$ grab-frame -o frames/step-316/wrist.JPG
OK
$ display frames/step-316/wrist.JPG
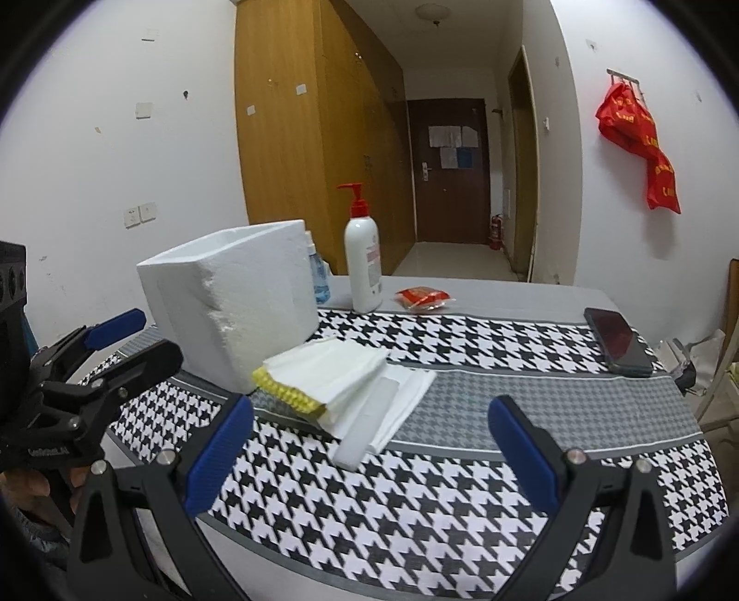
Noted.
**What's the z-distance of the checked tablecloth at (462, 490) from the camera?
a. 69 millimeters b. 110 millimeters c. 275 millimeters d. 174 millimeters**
d

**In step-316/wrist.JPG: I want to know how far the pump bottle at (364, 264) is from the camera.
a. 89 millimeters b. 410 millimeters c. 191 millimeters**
b

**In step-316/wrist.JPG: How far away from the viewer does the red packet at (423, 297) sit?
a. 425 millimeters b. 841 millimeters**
a

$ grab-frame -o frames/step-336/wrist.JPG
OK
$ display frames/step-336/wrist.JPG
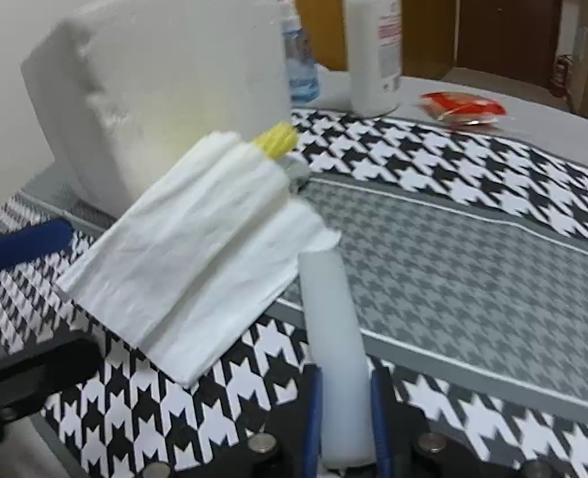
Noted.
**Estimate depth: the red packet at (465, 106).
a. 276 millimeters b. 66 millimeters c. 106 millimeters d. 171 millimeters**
a

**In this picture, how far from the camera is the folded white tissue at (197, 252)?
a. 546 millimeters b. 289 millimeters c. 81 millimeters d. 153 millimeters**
d

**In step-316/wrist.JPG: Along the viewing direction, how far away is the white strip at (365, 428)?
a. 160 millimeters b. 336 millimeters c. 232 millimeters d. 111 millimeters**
c

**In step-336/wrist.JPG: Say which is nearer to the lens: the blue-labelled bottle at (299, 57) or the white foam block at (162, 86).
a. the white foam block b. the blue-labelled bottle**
a

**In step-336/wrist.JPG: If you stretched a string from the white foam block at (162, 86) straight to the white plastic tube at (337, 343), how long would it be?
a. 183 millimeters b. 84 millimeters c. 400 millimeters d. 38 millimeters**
a

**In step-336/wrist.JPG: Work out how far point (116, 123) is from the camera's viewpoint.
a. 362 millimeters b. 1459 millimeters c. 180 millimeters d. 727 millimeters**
c

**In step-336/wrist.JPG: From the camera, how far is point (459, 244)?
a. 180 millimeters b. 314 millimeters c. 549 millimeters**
a

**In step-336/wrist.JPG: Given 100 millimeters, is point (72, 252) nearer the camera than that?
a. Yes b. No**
b

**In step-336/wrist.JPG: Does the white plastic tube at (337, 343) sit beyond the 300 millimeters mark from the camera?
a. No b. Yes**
a

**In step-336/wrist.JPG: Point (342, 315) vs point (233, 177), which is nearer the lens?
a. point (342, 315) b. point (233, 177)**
a

